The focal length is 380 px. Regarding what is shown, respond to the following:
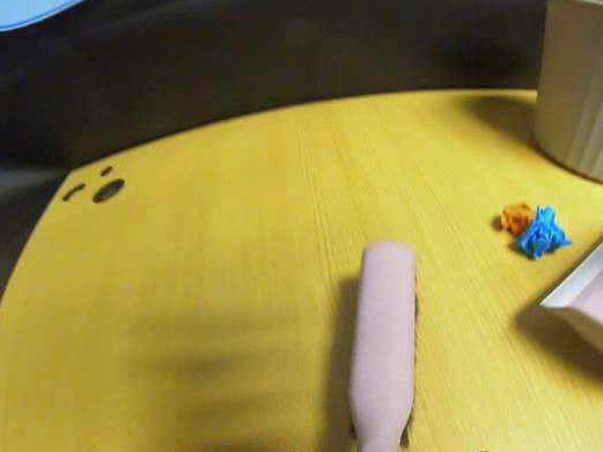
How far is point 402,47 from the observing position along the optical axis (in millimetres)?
452

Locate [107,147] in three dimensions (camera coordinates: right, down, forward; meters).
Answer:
(-0.313, -0.155, 0.526)

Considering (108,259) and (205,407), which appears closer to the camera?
(205,407)

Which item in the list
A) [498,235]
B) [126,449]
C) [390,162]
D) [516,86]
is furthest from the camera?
[516,86]

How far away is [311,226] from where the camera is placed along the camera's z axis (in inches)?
13.70

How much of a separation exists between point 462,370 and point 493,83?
0.53m

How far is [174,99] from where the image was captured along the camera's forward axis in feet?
1.57

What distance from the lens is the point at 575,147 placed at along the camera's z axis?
33.1 cm

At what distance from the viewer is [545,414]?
173mm

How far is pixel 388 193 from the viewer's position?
1.203 feet

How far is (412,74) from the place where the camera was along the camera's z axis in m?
0.50

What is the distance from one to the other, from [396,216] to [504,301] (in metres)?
0.14

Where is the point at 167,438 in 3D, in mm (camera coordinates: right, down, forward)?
(-107, 164, 215)

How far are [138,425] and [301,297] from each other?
17.7cm

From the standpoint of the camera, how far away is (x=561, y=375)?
191mm

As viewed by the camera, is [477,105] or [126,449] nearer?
[126,449]

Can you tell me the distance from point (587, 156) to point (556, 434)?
341 mm

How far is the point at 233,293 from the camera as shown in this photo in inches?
12.00

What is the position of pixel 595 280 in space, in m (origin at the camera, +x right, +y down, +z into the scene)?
(0.236, 0.039, 0.228)

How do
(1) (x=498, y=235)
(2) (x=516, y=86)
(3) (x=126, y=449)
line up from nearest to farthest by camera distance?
(3) (x=126, y=449), (1) (x=498, y=235), (2) (x=516, y=86)

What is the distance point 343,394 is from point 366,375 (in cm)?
6.0

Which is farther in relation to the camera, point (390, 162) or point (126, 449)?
point (390, 162)

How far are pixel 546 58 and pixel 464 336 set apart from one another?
373 mm
